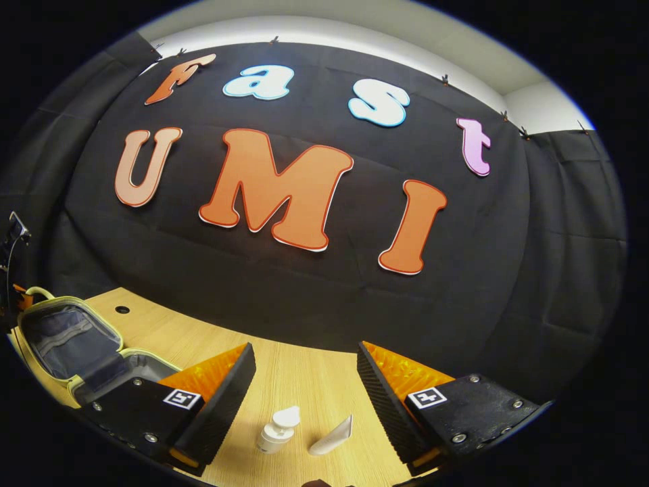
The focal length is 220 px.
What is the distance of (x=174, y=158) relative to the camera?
0.464 metres

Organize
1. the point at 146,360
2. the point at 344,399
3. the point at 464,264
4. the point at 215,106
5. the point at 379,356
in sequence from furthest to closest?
1. the point at 464,264
2. the point at 215,106
3. the point at 344,399
4. the point at 146,360
5. the point at 379,356

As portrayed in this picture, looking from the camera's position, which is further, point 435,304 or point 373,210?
point 435,304

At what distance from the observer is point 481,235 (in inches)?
24.18

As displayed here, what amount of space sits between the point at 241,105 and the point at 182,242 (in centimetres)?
49.0

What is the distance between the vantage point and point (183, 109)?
0.452 m

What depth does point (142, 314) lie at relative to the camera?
474mm

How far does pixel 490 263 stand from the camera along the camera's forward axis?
63.2 cm

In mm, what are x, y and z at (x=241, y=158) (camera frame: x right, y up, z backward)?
(-210, 252, -494)

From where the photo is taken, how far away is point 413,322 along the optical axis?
64.2 centimetres

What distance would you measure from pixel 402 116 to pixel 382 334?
795 mm

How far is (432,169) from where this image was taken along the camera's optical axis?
565 mm

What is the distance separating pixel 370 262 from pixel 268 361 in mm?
429

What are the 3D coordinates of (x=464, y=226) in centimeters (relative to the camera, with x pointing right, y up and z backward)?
(45.8, 6.4, -60.3)

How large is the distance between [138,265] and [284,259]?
495 mm

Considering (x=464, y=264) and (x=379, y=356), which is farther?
(x=464, y=264)

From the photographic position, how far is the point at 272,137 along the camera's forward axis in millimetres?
505

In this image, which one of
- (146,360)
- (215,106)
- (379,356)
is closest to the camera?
(379,356)

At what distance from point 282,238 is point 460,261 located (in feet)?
1.865

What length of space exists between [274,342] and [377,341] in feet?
1.131

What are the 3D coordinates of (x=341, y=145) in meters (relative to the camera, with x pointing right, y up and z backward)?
(0.050, 0.297, -0.530)

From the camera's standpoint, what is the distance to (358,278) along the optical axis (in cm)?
59.2
